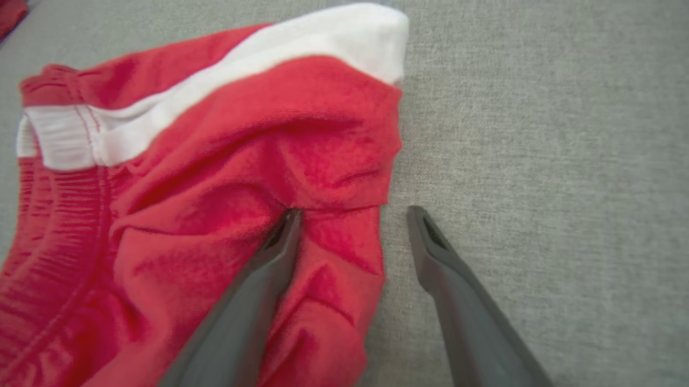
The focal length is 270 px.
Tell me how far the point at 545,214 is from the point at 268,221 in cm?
9.6

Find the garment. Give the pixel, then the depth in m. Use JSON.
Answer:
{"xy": [215, 188], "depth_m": 0.083}

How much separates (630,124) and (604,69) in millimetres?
27

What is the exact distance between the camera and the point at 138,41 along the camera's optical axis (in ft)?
0.574

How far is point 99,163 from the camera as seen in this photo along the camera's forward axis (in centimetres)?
10.2

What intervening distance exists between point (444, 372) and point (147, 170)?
0.121 metres

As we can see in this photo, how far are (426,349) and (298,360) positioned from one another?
42 millimetres

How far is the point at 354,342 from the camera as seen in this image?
0.080m

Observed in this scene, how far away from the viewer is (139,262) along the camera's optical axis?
3.26 inches

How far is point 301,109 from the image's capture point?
7.4cm

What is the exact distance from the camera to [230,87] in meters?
0.079

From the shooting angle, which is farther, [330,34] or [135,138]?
[135,138]

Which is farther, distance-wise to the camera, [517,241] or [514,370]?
[517,241]

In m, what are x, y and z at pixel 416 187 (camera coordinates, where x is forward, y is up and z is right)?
(0.102, 0.002, 0.028)

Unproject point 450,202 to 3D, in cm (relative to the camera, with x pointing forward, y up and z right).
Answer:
(9.8, -0.4, 3.9)

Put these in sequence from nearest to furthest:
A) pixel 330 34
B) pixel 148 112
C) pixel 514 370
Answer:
pixel 514 370, pixel 330 34, pixel 148 112

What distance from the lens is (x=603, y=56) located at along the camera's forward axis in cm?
10.4

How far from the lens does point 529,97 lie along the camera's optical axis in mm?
104
